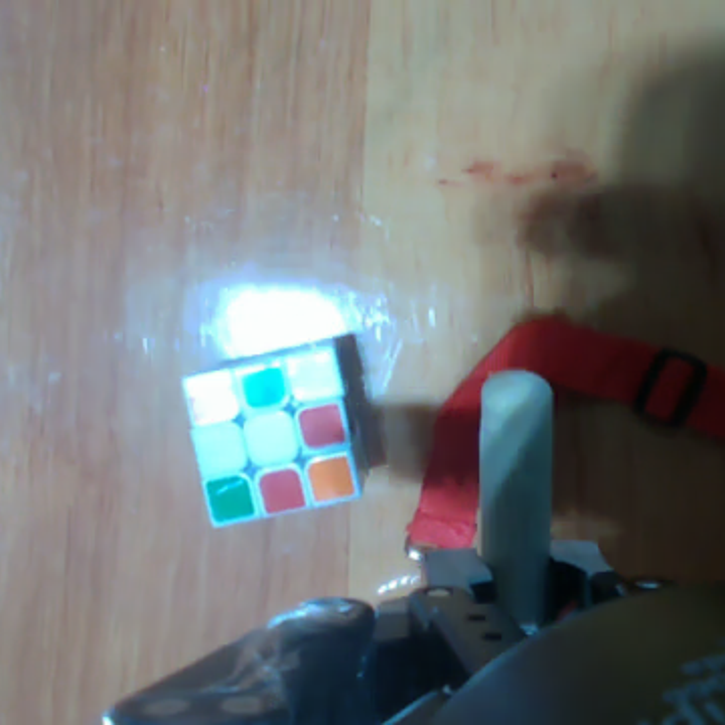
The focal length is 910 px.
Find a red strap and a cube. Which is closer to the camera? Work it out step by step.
Red strap: at (593, 363), depth ~ 36.0 cm
Cube: at (274, 403), depth ~ 31.5 cm
Comparison: 31.5 < 36.0
Closer: cube
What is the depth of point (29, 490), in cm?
38.0
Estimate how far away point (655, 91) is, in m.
0.357
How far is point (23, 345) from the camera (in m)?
0.376
